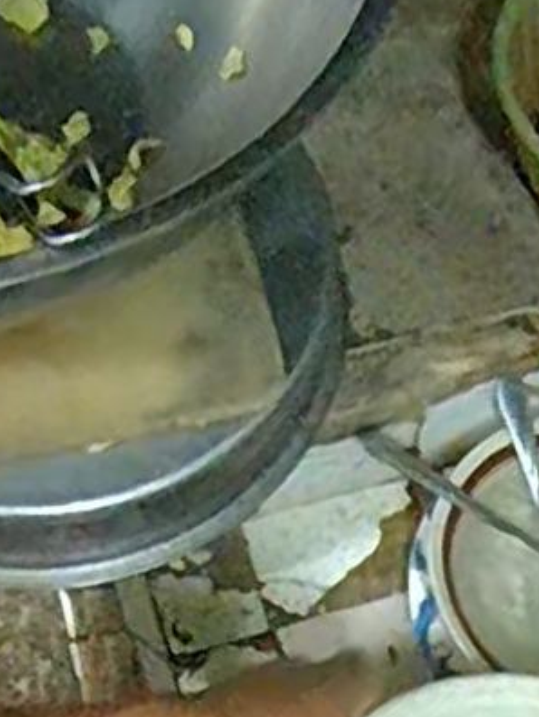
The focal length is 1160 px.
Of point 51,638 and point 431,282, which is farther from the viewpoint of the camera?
point 431,282

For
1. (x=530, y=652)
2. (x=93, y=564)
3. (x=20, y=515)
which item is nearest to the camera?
(x=20, y=515)

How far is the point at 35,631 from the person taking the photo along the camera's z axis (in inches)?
21.55

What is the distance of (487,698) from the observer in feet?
1.895

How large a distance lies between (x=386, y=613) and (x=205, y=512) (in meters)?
0.160

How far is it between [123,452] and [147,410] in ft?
0.070

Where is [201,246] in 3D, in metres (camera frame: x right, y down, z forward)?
(-0.033, -0.054, 0.555)

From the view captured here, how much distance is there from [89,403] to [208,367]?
0.056 meters

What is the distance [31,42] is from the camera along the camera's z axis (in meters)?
0.617

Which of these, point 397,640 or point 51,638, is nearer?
point 51,638

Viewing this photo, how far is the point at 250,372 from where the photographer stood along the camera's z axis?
1.726ft

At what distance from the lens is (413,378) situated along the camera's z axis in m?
0.631

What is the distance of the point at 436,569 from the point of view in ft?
2.118

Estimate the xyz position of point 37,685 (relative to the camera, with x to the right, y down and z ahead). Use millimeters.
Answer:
(-109, 153, 541)

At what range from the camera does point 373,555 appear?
0.687 m

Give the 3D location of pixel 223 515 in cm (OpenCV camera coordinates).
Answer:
(-2.3, 7.8, 57.7)

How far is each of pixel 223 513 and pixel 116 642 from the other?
3.16 inches

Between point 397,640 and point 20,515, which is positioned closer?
point 20,515

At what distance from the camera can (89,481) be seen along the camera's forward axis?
0.514 meters

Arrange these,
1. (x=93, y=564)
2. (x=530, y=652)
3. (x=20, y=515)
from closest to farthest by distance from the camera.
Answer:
(x=20, y=515) → (x=93, y=564) → (x=530, y=652)

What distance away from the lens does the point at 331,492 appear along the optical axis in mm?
699

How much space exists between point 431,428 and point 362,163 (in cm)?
16.4

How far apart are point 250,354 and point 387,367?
0.376 ft
